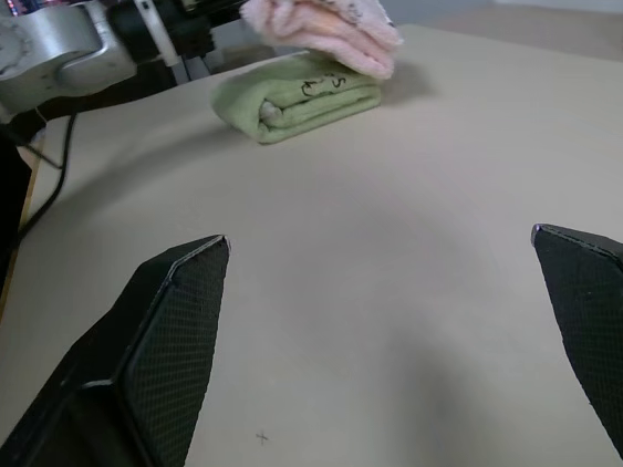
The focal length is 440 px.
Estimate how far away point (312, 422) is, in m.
0.176
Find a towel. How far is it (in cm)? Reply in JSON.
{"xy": [314, 4], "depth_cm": 37.2}
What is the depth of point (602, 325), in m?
0.075
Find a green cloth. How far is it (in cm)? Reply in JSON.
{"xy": [290, 96], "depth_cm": 41.6}
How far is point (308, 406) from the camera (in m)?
0.182
